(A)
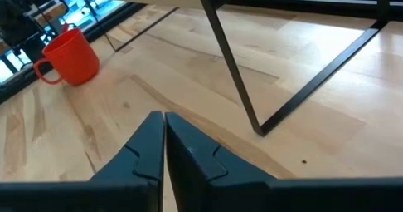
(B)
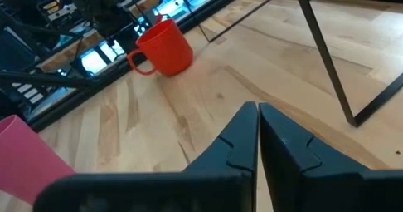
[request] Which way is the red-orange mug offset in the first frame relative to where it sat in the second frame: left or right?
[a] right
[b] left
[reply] [b]
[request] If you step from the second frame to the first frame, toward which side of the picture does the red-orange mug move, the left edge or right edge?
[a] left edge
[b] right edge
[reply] [a]
